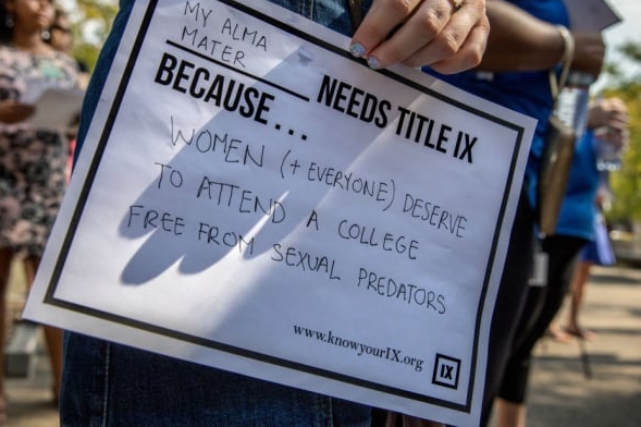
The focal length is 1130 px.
**Can you tell how far the paper held by person in background located at (57,109) is from the camera, in meters? Leave out the unit.**
3.99

